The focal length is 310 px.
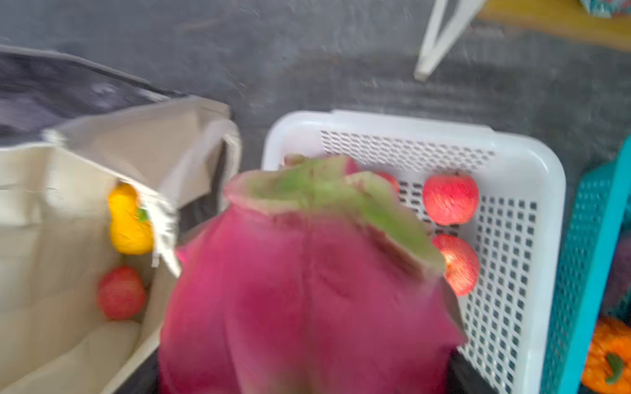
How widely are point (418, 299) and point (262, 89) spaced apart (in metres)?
0.39

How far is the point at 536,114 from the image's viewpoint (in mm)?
368

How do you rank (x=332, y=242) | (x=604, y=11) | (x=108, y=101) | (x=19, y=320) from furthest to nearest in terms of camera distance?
(x=19, y=320)
(x=108, y=101)
(x=604, y=11)
(x=332, y=242)

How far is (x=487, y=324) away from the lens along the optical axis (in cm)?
33.2

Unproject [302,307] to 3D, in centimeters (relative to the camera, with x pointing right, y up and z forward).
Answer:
(-0.3, -2.1, 6.6)

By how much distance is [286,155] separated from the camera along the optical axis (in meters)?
0.32

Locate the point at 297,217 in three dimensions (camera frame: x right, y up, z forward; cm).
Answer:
(-0.4, -0.4, 7.3)

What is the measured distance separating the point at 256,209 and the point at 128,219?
1.199 ft

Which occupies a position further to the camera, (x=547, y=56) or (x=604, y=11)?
(x=547, y=56)

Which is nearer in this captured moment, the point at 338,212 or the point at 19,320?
the point at 338,212

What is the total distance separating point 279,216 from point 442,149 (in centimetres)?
26.7

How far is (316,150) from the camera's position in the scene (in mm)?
354

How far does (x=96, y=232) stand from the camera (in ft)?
1.30

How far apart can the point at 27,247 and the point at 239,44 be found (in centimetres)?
33.5

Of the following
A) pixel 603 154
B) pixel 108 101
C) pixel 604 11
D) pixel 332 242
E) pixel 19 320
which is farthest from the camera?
pixel 603 154

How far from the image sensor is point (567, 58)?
1.183ft

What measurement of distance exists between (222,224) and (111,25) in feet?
1.72

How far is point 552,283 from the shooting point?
10.76 inches

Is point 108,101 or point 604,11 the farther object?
point 108,101

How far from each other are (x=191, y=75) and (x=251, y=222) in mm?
422

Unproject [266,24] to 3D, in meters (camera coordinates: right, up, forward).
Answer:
(-0.066, 0.219, 0.409)

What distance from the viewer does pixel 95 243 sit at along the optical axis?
39.7 cm

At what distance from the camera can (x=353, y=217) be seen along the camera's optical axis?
0.07 meters
